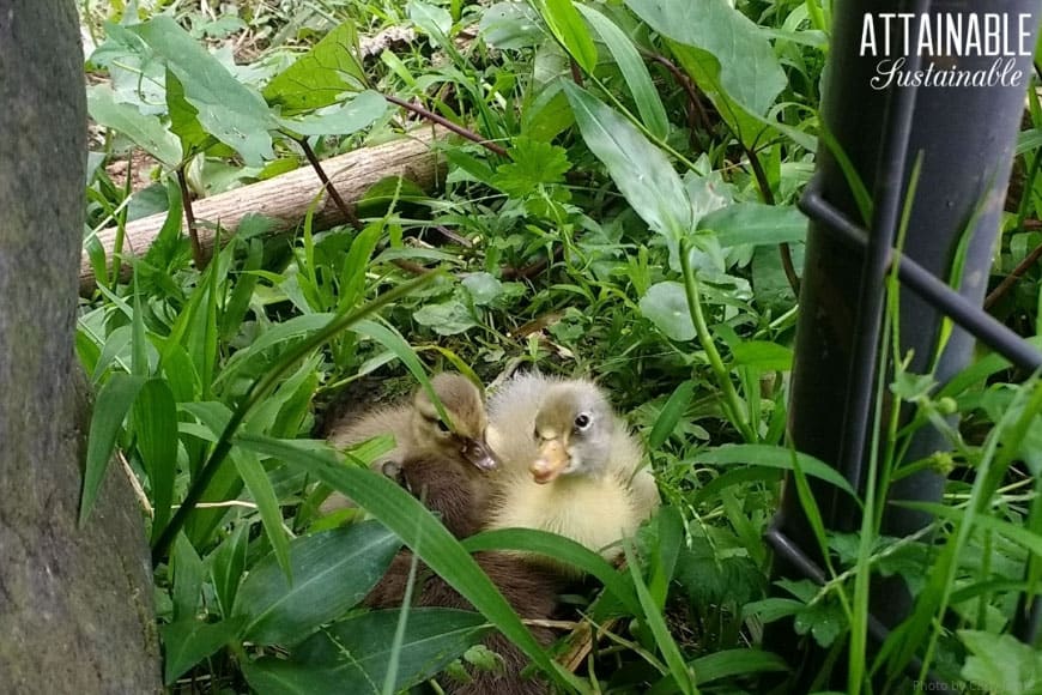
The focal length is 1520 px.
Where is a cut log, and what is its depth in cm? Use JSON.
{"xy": [288, 195], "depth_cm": 121.9}
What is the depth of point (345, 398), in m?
1.058
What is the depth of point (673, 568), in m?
0.741
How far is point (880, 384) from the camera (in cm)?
62.2
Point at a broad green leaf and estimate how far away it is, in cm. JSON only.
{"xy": [558, 554], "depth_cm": 73.8}
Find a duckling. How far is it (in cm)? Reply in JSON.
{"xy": [567, 463], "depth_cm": 91.0}
